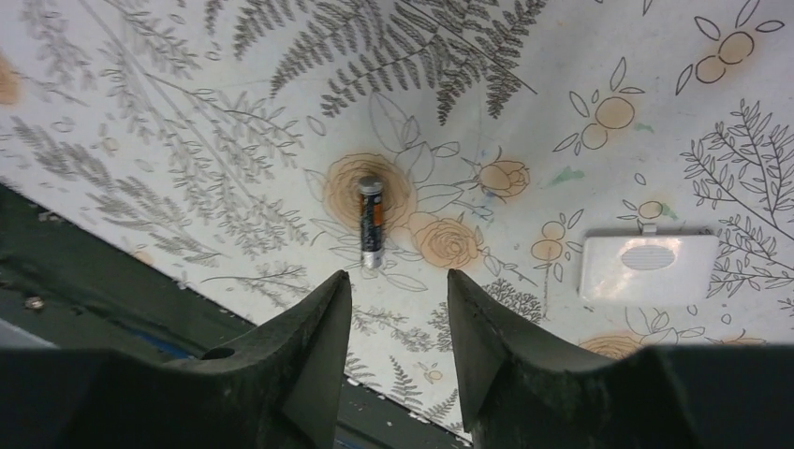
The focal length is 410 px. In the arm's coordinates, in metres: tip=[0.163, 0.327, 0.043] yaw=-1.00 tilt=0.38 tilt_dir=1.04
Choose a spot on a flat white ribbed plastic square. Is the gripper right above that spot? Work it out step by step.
Flat white ribbed plastic square: at (647, 263)
Spot straight below the gripper: (414, 229)
Error right in the picture ~ 0.097 m
Error up in the picture ~ -0.005 m
Picture right, in the arm's axes = (cos(yaw), sin(yaw)) = (cos(-1.00), sin(-1.00)) = (0.540, -0.841)
Picture up, in the arm's axes = (-sin(yaw), cos(yaw)) = (0.841, 0.540)
Move = error right * picture right + error up * picture up = 0.097 * (0.540, -0.841) + (-0.005) * (0.841, 0.540) = (0.048, -0.084) m
New position = tip + move = (0.163, 0.327) + (0.048, -0.084) = (0.211, 0.243) m
Distance to move = sqrt(0.048**2 + (-0.084)**2) = 0.097 m
Lined up (within 0.02 m)? 0.097 >= 0.02, so no
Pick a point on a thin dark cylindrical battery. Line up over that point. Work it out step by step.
Thin dark cylindrical battery: at (372, 224)
Spot straight below the gripper: (414, 229)
Error right in the picture ~ -0.016 m
Error up in the picture ~ 0.006 m
Picture right, in the arm's axes = (cos(yaw), sin(yaw)) = (cos(-1.00), sin(-1.00)) = (0.540, -0.841)
Picture up, in the arm's axes = (-sin(yaw), cos(yaw)) = (0.841, 0.540)
Move = error right * picture right + error up * picture up = -0.016 * (0.540, -0.841) + 0.006 * (0.841, 0.540) = (-0.004, 0.017) m
New position = tip + move = (0.163, 0.327) + (-0.004, 0.017) = (0.159, 0.344) m
Distance to move = sqrt((-0.004)**2 + 0.017**2) = 0.017 m
Lined up already (within 0.02 m)? 0.017 < 0.02, so yes
